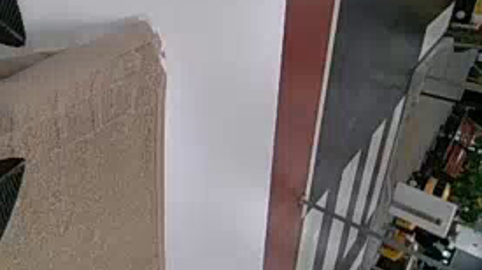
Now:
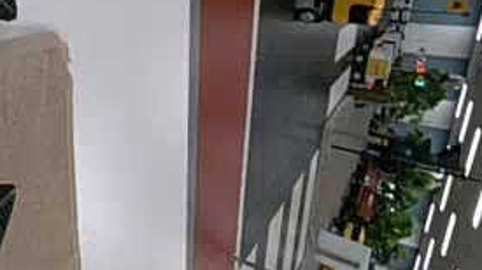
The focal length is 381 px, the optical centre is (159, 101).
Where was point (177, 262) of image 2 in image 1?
[262, 181]
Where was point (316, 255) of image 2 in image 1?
[391, 207]
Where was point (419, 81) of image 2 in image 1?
out of view
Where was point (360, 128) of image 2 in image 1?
[458, 75]
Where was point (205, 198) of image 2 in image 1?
[277, 139]
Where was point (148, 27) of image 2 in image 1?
out of view
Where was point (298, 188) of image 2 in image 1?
[378, 136]
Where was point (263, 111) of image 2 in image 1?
[347, 49]
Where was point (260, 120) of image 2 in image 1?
[342, 58]
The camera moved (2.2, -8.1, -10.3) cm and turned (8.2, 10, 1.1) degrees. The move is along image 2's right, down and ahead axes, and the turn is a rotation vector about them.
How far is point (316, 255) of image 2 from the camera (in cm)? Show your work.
In image 1: (391, 207)
Lens distortion: small
Corrected for the turn = (391, 207) rotated by (-8.2, -10, -1.1) degrees = (319, 253)
Parallax in x = 319 - 316 = 3 px, too small to triangulate
Estimated depth: about 704.9 cm
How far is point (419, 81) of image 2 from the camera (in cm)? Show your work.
In image 1: out of view, so can't triangulate
Estimated depth: about 779.7 cm
